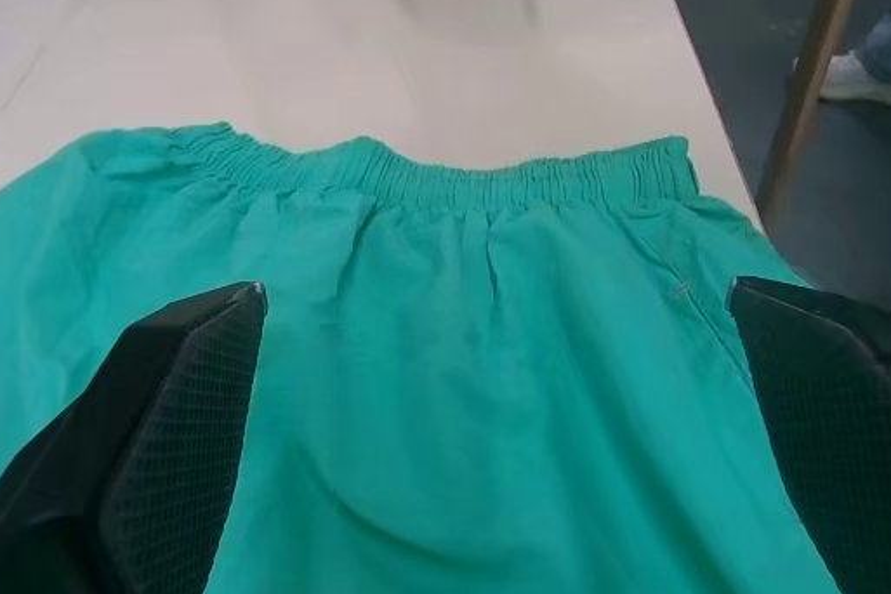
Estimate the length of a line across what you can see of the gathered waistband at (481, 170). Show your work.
Physical size ≈ 19.9 cm
Endpoints: (203, 162), (694, 177)
Size in pixels = sqrt((694 - 203)^2 + (177 - 162)^2) = 491 px
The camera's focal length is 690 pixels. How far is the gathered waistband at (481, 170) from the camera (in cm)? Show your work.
Distance = focal length * physical size / size in pixels = 690 * 19.9 / 491 = 28.0 cm
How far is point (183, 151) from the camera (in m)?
0.291
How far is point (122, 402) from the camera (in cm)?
6.7
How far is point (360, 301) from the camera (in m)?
0.243
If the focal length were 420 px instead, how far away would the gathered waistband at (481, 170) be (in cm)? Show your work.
Distance = focal length * physical size / size in pixels = 420 * 19.9 / 491 = 17.0 cm
